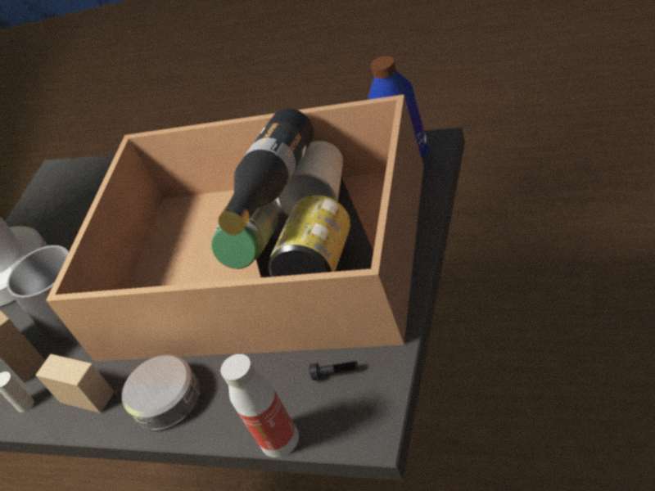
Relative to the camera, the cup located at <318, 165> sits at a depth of 107 centimeters.
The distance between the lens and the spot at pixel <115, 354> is 106 centimeters.
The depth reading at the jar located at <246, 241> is 101 centimeters.
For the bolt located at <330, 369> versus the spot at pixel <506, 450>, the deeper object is the spot at pixel <506, 450>.
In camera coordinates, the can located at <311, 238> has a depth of 95 centimeters.
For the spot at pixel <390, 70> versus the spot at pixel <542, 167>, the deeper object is the spot at pixel <542, 167>.
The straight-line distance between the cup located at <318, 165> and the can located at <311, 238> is 15 centimeters.
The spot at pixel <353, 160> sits 115 centimeters from the camera.
